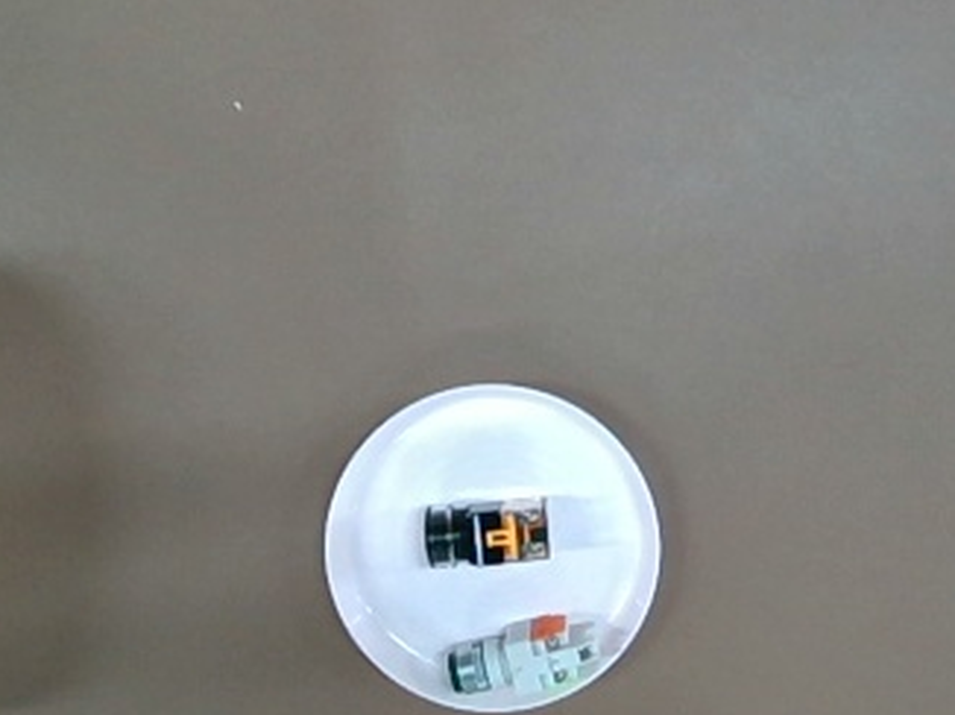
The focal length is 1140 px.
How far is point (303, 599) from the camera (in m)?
0.643
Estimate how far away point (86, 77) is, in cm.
61.2
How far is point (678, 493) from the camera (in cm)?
63.9
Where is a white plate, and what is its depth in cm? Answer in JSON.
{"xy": [487, 441], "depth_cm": 62.7}
